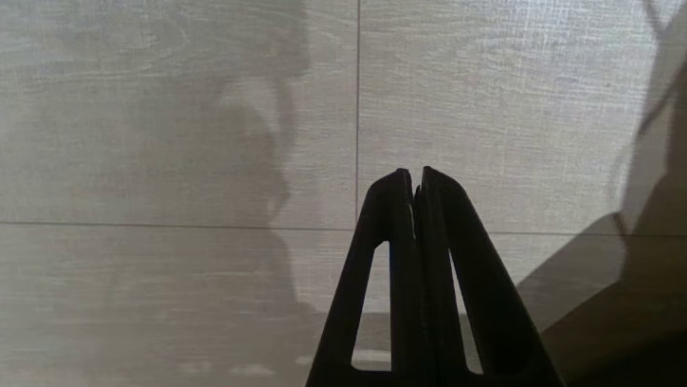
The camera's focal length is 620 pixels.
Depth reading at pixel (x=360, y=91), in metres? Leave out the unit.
0.429
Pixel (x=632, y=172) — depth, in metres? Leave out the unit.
0.440
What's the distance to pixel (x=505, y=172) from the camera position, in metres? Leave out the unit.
0.445
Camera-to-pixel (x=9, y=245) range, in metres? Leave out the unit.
0.492
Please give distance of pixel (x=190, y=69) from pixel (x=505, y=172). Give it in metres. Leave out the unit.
0.232
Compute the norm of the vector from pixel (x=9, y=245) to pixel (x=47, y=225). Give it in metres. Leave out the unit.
0.039
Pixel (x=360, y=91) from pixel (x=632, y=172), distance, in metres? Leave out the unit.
0.204
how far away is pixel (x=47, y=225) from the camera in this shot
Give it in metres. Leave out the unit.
0.482
